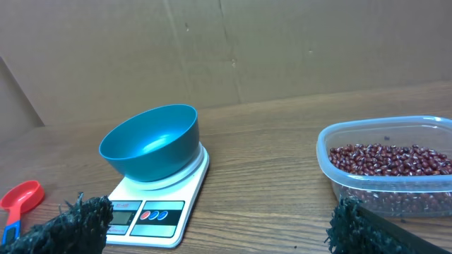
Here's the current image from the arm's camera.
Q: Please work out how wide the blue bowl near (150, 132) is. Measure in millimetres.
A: about 141 millimetres
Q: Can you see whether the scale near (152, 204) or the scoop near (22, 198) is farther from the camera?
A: the scoop
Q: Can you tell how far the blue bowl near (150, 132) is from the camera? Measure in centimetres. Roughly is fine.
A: about 46 centimetres
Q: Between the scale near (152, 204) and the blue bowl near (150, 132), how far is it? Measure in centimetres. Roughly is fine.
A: about 16 centimetres
